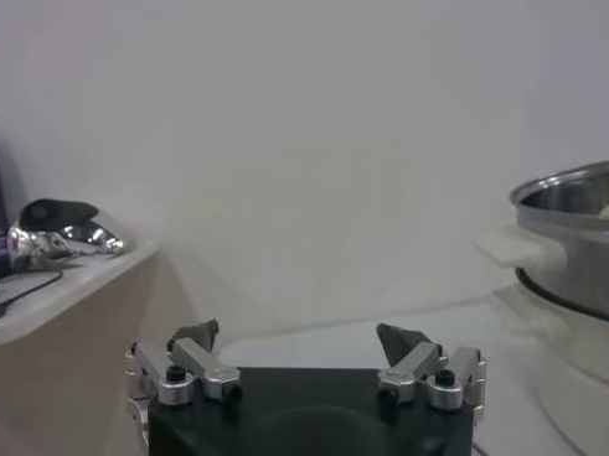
Prompt: Find the distance between the spot at 55,414 and the spot at 199,405. (Unit: metres) Round it.
Response: I get 0.81 metres.

Prompt: The spot at 319,145 or the spot at 264,426, which one's closer?
Response: The nearer one is the spot at 264,426.

Prompt: Quick one: depth of the spot at 391,260, in metres? Round it.
Response: 0.67 metres or so.

Prompt: Measure the spot at 319,145 to the spot at 421,39, straight line. (Unit: metres) Round it.
Response: About 0.21 metres.

Prompt: What distance is the spot at 421,39 from the camera at, in metres? Round it.
Response: It's about 0.61 metres away.

